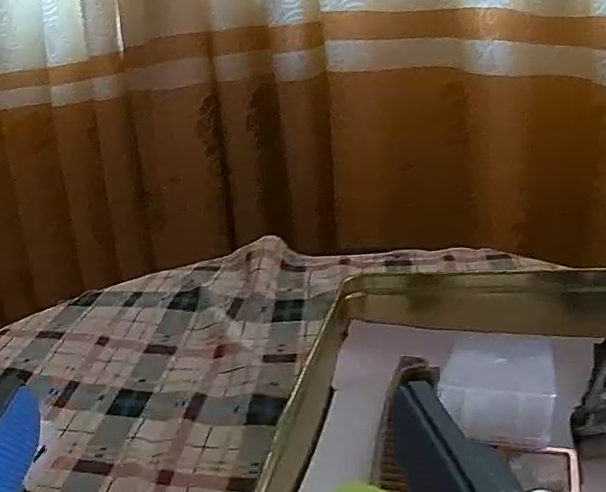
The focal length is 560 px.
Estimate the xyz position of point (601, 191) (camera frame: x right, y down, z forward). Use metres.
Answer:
(0.308, -0.053, 0.506)

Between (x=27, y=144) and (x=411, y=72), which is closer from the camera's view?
(x=411, y=72)

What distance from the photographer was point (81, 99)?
2.546 feet

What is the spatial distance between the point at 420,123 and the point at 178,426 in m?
0.44

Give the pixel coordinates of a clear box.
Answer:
(497, 386)

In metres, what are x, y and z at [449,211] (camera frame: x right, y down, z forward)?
(0.166, -0.038, 0.612)

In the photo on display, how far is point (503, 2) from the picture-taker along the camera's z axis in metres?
0.48

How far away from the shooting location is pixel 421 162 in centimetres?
60.9

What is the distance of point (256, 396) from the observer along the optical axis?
297mm

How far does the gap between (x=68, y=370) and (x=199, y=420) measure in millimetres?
99

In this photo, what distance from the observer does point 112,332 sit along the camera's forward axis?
0.35 m

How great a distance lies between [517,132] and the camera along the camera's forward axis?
52.9 cm

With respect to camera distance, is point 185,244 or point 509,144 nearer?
point 509,144

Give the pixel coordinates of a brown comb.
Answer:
[393, 432]

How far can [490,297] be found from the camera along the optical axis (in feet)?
1.01

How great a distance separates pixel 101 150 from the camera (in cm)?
77.0

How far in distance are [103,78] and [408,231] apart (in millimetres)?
470

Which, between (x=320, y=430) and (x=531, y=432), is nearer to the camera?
(x=531, y=432)

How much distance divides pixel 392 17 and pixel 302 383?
17.97 inches
